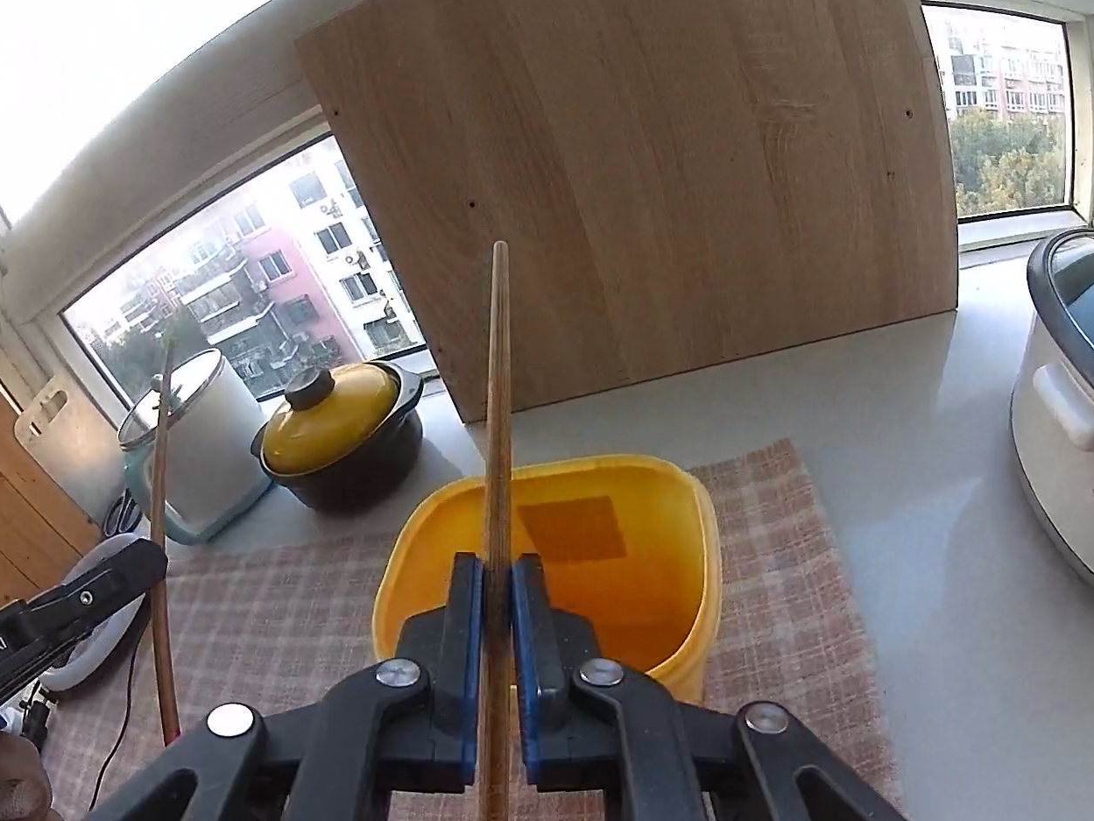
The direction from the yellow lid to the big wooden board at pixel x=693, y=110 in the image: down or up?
up
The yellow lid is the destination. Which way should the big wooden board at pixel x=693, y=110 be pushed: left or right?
left
